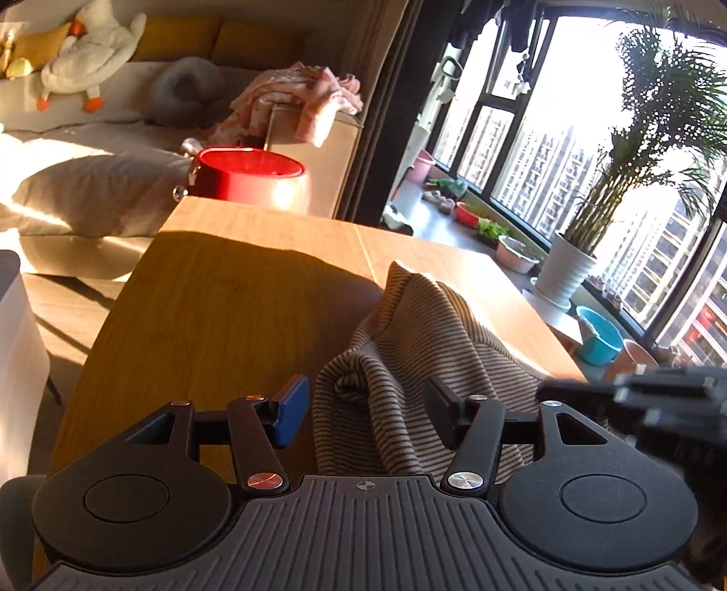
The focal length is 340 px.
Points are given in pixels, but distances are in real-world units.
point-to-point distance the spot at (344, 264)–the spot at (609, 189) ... 188.9cm
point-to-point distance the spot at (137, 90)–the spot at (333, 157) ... 96.7cm
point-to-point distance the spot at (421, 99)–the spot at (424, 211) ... 140.8cm
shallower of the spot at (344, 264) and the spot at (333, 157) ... the spot at (344, 264)
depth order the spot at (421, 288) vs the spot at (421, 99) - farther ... the spot at (421, 99)
